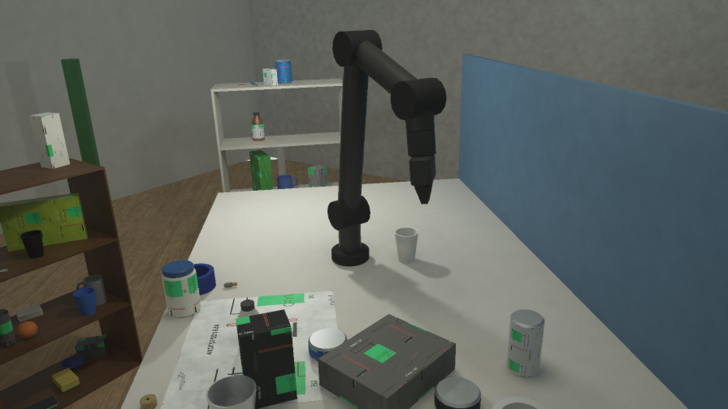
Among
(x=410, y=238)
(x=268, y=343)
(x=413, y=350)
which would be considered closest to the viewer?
(x=268, y=343)

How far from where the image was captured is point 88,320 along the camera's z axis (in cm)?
210.9

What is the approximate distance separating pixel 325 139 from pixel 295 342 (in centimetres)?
158.1

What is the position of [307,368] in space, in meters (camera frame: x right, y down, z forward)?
(-0.118, 0.343, 1.115)

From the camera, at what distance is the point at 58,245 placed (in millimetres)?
2083

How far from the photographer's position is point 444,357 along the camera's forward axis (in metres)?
1.05

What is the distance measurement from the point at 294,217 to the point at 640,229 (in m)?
1.19

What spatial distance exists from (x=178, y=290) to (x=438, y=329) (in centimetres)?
62.8

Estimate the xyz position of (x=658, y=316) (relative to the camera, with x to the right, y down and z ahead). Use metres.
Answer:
(0.576, 0.219, 1.041)

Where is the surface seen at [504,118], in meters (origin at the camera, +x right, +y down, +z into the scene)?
(0.469, -0.287, 1.781)

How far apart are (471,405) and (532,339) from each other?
0.18m

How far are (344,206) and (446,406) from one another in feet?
2.26

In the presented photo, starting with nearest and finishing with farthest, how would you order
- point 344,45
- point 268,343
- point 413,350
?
point 268,343, point 413,350, point 344,45

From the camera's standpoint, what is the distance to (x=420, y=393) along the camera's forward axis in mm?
1011

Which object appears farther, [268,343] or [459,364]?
[459,364]

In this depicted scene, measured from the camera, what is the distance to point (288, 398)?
1.02m

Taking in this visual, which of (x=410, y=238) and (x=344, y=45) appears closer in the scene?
(x=344, y=45)

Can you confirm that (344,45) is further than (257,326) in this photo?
Yes

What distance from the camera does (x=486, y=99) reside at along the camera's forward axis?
1.94m

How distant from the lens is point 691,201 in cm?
93.1

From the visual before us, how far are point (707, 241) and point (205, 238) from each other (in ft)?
4.67

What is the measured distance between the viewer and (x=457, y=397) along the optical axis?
968 mm

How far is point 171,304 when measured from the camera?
4.262 ft
